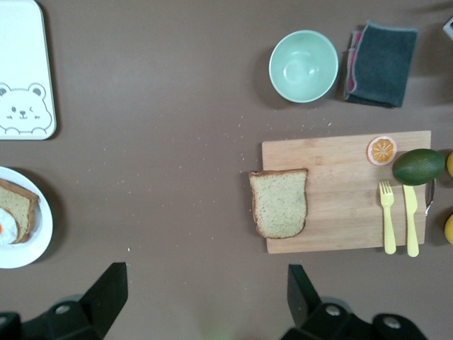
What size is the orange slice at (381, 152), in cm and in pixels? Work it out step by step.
Actual size ≈ 5.7 cm
Edge pixels: (381, 136), (381, 165)
Apparent size = 165 - 136 = 29 px
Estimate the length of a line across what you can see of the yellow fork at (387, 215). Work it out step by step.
Actual size ≈ 15.6 cm
Edge pixels: (385, 180), (391, 253)
Apparent size = sqrt((391 - 385)^2 + (253 - 180)^2) = 73 px
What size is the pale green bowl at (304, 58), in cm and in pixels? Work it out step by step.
Actual size ≈ 12.0 cm
Edge pixels: (303, 30), (303, 102)
Apparent size = 102 - 30 = 72 px
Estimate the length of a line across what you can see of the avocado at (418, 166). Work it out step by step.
Actual size ≈ 6.1 cm
Edge pixels: (415, 150), (422, 183)
Apparent size = sqrt((422 - 415)^2 + (183 - 150)^2) = 34 px
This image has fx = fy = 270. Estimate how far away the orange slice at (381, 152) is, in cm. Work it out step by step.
Depth = focal length * actual size / apparent size = 270 * 5.7 / 29 = 53.1 cm
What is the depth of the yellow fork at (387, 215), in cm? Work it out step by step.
Depth = focal length * actual size / apparent size = 270 * 15.6 / 73 = 57.7 cm
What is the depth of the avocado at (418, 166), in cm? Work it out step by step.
Depth = focal length * actual size / apparent size = 270 * 6.1 / 34 = 48.4 cm
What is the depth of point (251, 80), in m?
0.533
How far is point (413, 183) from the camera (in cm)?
50.0
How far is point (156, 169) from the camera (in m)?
0.571
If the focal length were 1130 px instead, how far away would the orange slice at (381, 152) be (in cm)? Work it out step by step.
Depth = focal length * actual size / apparent size = 1130 * 5.7 / 29 = 222.1 cm
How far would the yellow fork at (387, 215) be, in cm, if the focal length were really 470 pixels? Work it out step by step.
Depth = focal length * actual size / apparent size = 470 * 15.6 / 73 = 100.4 cm
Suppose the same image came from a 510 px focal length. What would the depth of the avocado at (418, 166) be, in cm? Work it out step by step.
Depth = focal length * actual size / apparent size = 510 * 6.1 / 34 = 91.5 cm
